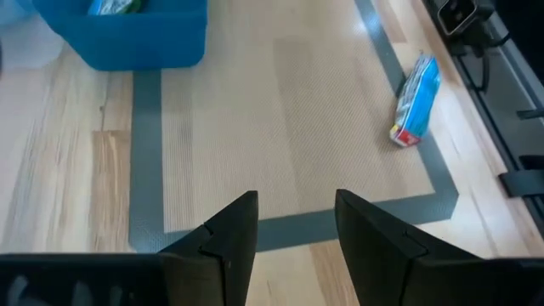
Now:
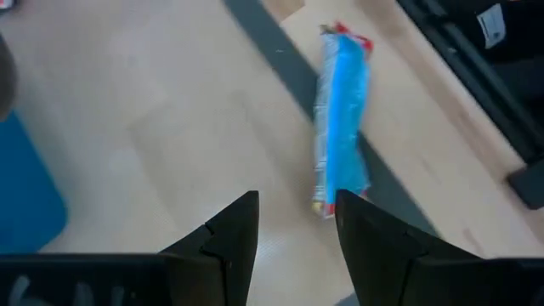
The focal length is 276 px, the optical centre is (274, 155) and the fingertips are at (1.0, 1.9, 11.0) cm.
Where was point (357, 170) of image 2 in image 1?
[424, 120]
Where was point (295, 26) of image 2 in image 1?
[399, 49]
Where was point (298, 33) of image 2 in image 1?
[400, 53]
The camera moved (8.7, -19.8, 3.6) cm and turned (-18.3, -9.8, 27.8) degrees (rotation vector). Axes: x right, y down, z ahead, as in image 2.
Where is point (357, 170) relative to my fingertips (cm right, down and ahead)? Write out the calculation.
Same point in image 1: (424, 120)
Lens distortion: small
Without the rotation = (424, 120) rotated by (18.3, 9.8, -27.8) degrees = (451, -87)
Disparity in y = -87 - 170 = -257 px
Pixels from centre = -87 - 155 = -242 px
Depth = (focal length · move down - pixels from centre · move ahead) / disparity = (276 · (-19.8) - (-242) · 3.6) / (-257) = (-5464.8 - (-871.2)) / (-257) = -4593.6 / (-257) = 17.9 cm
Right of the camera = (x - centre x) · depth / focal length = (357 - 274) · 17.9 / 276 = 5.4 cm
Down from the camera = (y - centre y) · depth / focal length = (170 - 155) · 17.9 / 276 = 1.0 cm
From the fingertips = (right, down, depth) - fingertips = (5.4, 1.0, 17.9) - (1.0, 1.9, 11.0) = (4.4, -0.9, 6.9) cm
Is that point where the fingertips would close? no
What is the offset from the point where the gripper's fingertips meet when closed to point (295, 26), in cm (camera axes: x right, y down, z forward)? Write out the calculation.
Same point in image 1: (399, 49)
Lens distortion: small
Without the rotation = (399, 49) rotated by (18.3, 9.8, -27.8) degrees = (386, -169)
Disparity in y = -169 - 26 = -195 px
Pixels from centre = -169 - 155 = -324 px
Depth = (focal length · move down - pixels from centre · move ahead) / disparity = (276 · (-19.8) - (-324) · 3.6) / (-195) = (-5464.8 - (-1166.4)) / (-195) = -4298.4 / (-195) = 22.0 cm
Right of the camera = (x - centre x) · depth / focal length = (295 - 274) · 22.0 / 276 = 1.7 cm
Down from the camera = (y - centre y) · depth / focal length = (26 - 155) · 22.0 / 276 = -10.3 cm
From the fingertips = (right, down, depth) - fingertips = (1.7, -10.3, 22.0) - (1.0, 1.9, 11.0) = (0.7, -12.2, 11.0) cm
Is that point where the fingertips would close? no
